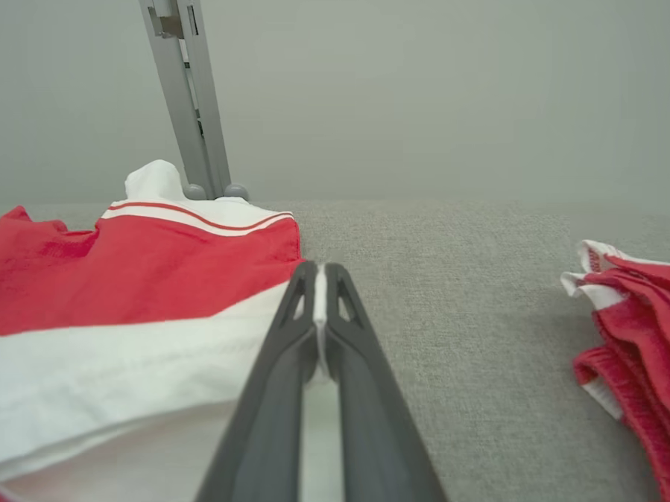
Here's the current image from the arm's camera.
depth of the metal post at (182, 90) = 0.53 m
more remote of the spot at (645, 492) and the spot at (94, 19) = The spot at (94, 19)
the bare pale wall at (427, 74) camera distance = 0.53 m
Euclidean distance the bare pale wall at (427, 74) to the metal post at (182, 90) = 0.36 m
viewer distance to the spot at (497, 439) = 0.16 m
